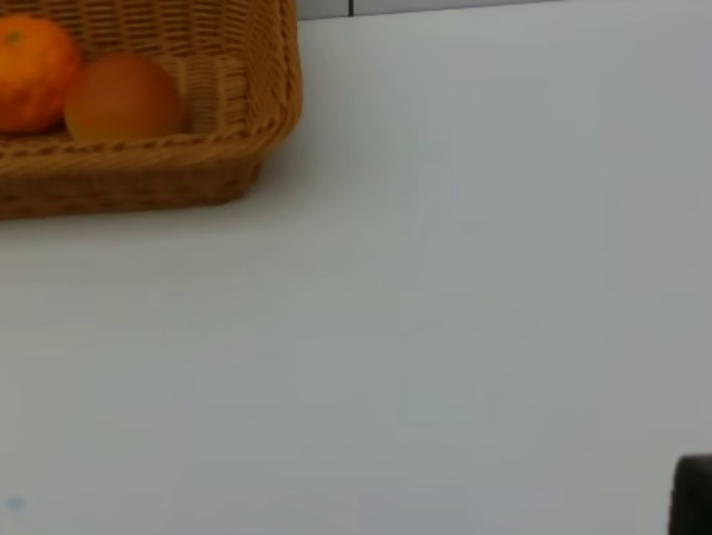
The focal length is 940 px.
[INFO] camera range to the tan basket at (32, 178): 495 millimeters
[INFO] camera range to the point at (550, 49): 648 millimeters
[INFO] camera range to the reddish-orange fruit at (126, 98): 523 millimeters
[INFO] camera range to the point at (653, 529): 406 millimeters
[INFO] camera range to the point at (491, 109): 605 millimeters
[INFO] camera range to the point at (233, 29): 625 millimeters
